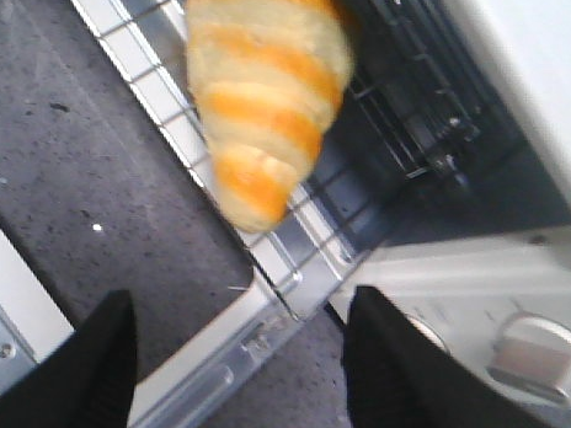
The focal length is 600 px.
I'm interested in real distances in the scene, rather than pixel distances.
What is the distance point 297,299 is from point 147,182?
0.340 ft

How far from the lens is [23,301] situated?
0.253 m

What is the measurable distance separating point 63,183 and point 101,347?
0.236 m

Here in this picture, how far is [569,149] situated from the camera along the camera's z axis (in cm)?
19.7

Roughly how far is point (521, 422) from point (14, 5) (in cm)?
31.4

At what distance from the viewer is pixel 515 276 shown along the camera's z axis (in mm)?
237

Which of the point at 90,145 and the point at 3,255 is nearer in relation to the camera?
the point at 3,255

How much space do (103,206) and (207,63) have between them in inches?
4.21

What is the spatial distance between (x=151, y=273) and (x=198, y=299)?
0.031 m

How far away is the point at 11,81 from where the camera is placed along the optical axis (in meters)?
0.298

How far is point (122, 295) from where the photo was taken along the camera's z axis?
0.109m

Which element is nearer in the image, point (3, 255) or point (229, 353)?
point (3, 255)

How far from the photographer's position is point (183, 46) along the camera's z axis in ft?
1.004

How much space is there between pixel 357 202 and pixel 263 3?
0.467 feet

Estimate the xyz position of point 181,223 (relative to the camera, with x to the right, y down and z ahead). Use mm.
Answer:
(-59, 5, 337)

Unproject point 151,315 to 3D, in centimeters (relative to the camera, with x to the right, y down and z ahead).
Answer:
(-7.1, 5.4, 32.2)

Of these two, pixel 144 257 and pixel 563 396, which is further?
pixel 144 257

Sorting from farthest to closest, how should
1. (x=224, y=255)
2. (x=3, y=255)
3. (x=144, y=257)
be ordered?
(x=224, y=255), (x=144, y=257), (x=3, y=255)

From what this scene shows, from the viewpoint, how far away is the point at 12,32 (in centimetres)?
30.1

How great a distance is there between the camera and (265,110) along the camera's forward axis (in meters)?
0.248

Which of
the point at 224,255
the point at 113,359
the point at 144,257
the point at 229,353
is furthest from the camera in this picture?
the point at 224,255

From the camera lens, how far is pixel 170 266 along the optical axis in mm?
331

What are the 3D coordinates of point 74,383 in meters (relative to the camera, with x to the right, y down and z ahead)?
(-0.028, 0.022, 0.081)
